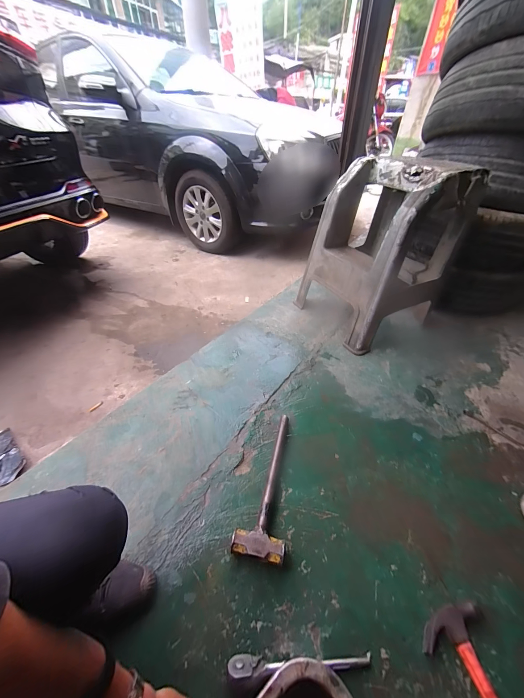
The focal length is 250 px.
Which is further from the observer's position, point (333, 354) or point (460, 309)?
point (460, 309)

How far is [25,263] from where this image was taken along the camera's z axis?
184.2 cm

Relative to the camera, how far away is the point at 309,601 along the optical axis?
0.51 meters

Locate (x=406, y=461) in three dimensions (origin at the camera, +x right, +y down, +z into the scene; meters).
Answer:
(0.394, 0.309, 0.696)

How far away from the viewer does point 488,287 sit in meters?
1.13

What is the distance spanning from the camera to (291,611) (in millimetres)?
494

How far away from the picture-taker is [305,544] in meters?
0.58

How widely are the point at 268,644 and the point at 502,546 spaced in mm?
540

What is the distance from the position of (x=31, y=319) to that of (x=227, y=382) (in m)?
1.27

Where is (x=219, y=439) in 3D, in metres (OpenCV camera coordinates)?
(-0.126, 0.267, 0.751)

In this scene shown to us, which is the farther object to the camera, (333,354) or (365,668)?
(333,354)

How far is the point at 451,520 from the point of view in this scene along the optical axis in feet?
1.99

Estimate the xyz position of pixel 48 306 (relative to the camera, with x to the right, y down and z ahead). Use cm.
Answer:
(-122.4, -24.2, 145.9)

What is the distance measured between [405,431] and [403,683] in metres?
0.50

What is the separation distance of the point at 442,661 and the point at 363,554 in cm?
17.4

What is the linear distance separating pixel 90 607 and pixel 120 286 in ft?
5.25

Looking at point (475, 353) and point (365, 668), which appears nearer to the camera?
point (365, 668)

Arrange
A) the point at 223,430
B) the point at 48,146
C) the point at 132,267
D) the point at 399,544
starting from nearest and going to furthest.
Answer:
1. the point at 399,544
2. the point at 223,430
3. the point at 48,146
4. the point at 132,267

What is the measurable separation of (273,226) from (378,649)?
6.053 ft

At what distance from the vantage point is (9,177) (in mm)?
1087

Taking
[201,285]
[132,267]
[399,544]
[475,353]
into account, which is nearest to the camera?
[399,544]

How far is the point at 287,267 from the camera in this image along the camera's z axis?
177.6 cm

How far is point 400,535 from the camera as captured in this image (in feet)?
1.93
